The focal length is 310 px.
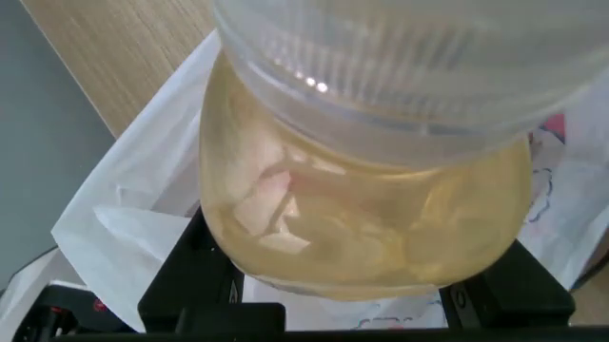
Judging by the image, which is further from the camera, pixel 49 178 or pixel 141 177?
pixel 49 178

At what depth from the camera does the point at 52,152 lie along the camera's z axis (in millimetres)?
729

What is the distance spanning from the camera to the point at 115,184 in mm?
173

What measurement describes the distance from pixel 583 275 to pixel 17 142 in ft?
3.334

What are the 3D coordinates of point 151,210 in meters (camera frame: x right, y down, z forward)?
(-0.088, 0.024, 0.179)

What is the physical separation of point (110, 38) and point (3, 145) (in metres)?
0.781

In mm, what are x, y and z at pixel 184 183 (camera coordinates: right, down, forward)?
(-71, 8, 183)

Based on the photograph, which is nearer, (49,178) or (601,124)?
(601,124)

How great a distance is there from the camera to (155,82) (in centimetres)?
19.9

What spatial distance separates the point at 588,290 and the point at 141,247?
0.281m

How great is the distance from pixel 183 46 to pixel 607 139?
0.271 m

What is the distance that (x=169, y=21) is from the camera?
0.669ft

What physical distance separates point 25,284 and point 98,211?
656 millimetres

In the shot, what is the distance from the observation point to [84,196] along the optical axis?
0.560 feet

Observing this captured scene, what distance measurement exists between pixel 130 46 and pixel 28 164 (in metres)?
0.749

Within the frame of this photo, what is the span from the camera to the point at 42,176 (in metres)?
0.720

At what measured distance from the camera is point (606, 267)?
0.202m

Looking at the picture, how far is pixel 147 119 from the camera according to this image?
0.169 m

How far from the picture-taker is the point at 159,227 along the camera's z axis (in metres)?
0.175

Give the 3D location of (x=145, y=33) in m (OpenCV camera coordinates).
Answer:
(-0.104, -0.090, 0.202)
